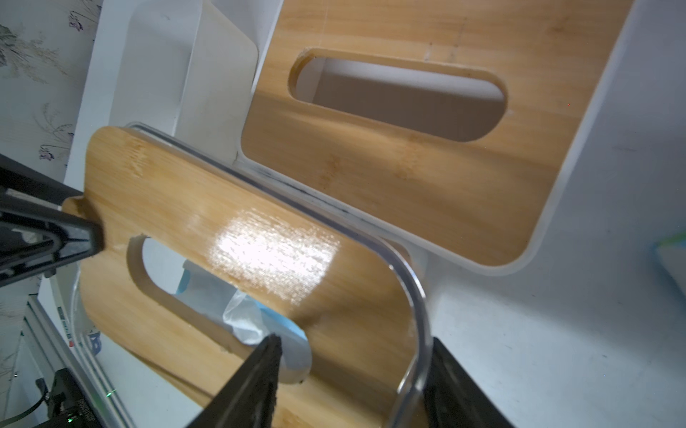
distance to the surface at column 599, row 230 minus distance to the surface at column 576, row 81 (cm):
3.5
farther from camera (the surface at column 112, row 362 vs the surface at column 623, row 403):
surface at column 112, row 362
true distance the bamboo lid located at column 260, row 237 to the surface at column 88, row 413 (cm):
46.3
camera depth of the bamboo lid located at column 260, row 237 (cm):
9.6
